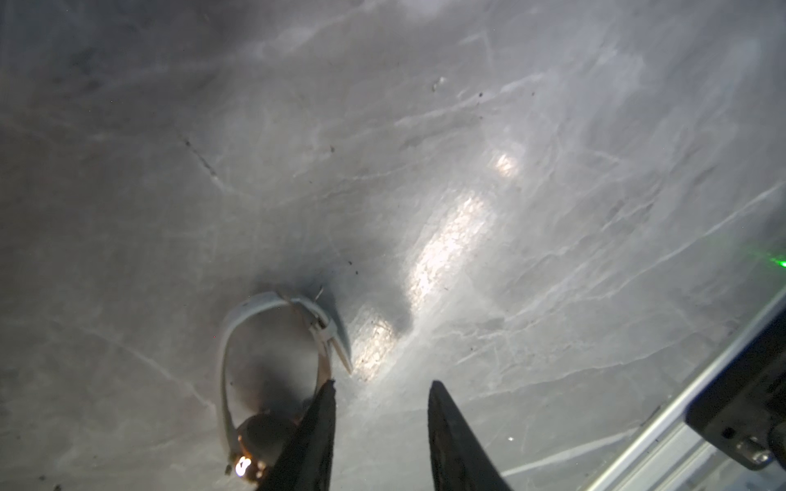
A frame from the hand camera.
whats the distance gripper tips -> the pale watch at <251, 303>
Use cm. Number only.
5.8
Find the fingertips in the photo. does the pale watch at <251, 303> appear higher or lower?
higher
